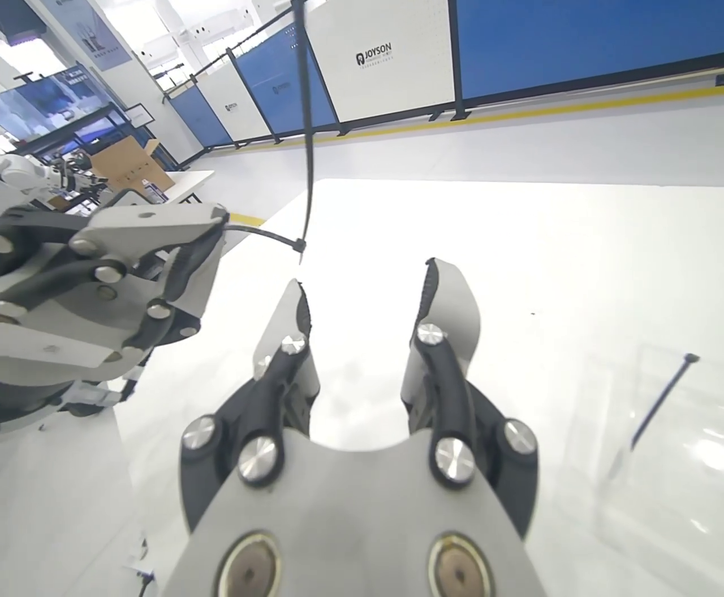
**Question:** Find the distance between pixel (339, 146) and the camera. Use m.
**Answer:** The depth is 2.614 meters.

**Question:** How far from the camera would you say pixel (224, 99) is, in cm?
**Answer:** Estimated at 345.4 centimeters.

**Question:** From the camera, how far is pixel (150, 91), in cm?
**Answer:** Close to 367.1 centimeters.

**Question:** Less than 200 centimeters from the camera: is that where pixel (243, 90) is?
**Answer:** no

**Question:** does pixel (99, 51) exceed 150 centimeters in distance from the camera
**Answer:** yes

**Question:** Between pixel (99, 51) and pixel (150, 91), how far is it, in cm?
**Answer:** Somewhere around 58.0 centimeters.

